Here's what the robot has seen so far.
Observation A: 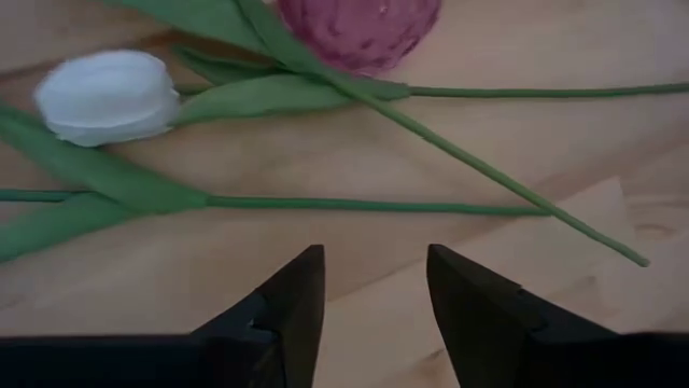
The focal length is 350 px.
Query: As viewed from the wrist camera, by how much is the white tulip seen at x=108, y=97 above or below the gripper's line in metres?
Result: up 0.047
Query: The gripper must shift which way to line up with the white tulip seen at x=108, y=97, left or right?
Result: left
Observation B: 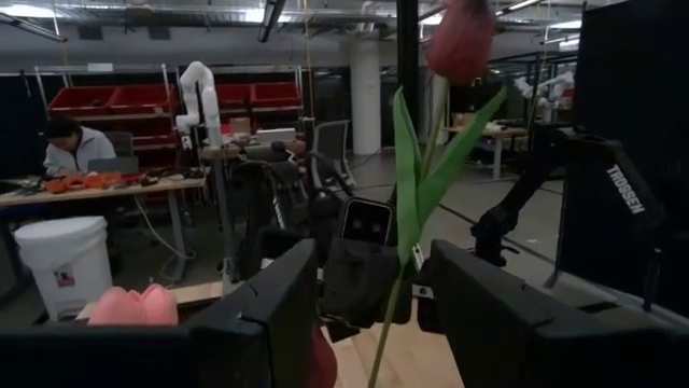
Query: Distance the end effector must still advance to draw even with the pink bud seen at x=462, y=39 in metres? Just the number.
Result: 0.109
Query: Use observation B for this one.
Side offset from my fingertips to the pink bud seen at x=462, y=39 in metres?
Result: right 0.052
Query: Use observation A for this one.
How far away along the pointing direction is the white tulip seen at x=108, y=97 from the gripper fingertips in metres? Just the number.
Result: 0.029
